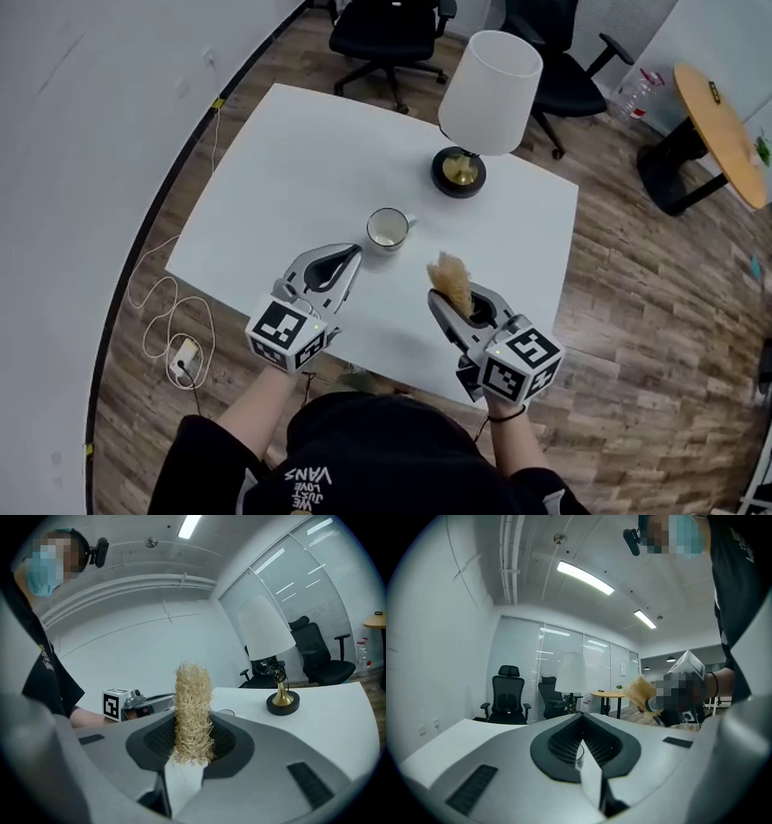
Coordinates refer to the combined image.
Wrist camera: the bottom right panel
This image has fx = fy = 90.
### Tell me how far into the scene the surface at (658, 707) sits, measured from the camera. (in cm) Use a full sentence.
Along the camera's viewing axis, the surface at (658, 707) is 11.8 cm out.

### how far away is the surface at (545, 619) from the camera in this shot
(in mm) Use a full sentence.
From where the picture was taken, the surface at (545, 619) is about 2132 mm away.

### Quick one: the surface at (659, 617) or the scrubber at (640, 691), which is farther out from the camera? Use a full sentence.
Ranking the scrubber at (640, 691) and the surface at (659, 617) by depth, the farther comes out as the surface at (659, 617).

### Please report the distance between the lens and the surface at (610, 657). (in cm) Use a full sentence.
Along the camera's viewing axis, the surface at (610, 657) is 304.3 cm out.

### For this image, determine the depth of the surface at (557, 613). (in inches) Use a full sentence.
Measured from the camera, the surface at (557, 613) is 90.3 in away.

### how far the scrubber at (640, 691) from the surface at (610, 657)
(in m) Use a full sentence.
The straight-line distance between the scrubber at (640, 691) and the surface at (610, 657) is 3.072 m.

